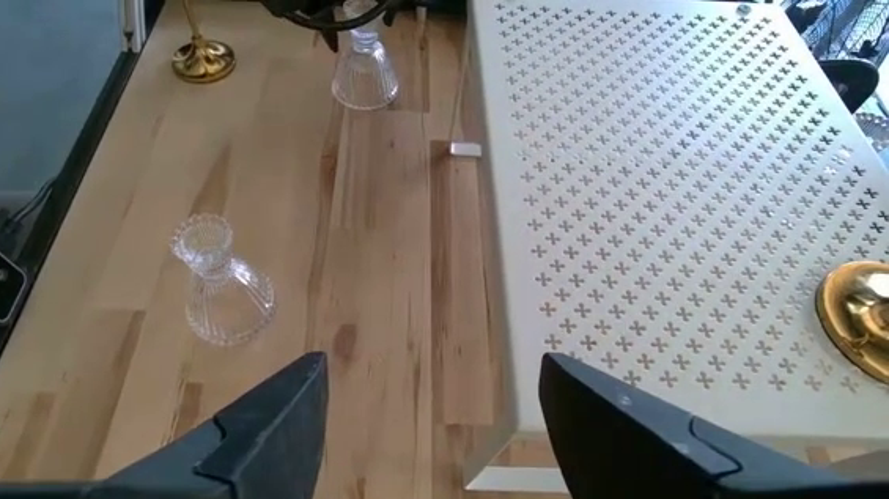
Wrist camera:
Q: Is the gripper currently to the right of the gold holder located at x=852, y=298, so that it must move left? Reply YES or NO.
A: NO
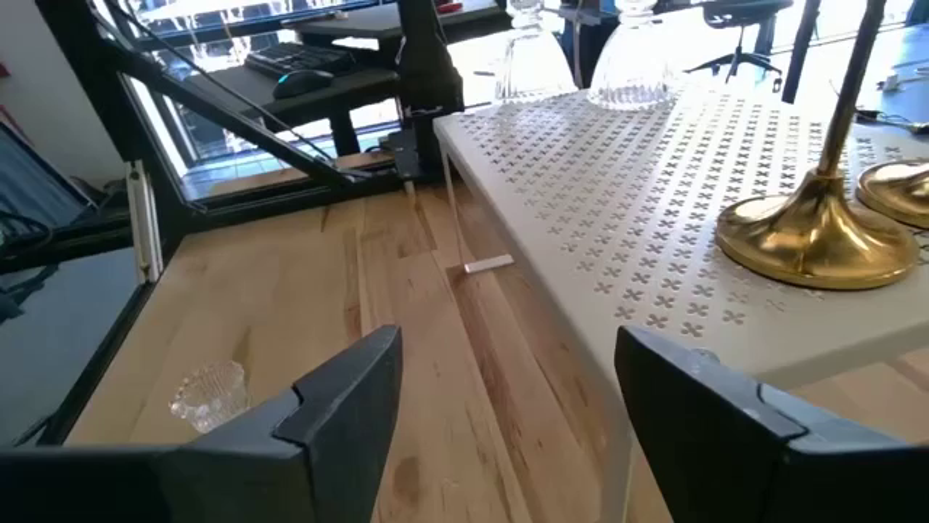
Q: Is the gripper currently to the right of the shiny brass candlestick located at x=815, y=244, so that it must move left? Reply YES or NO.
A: NO
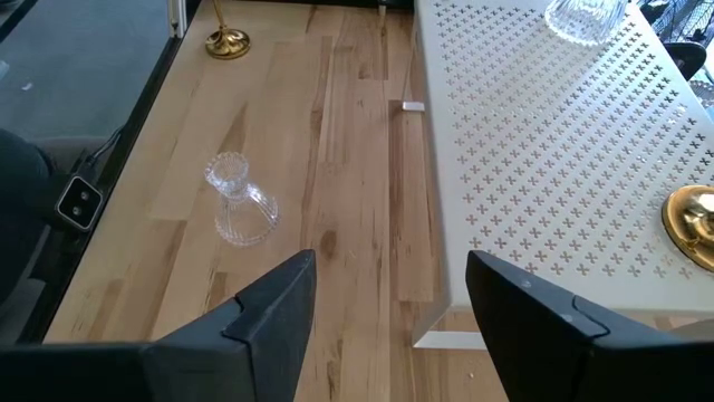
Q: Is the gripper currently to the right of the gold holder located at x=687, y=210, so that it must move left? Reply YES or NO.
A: NO
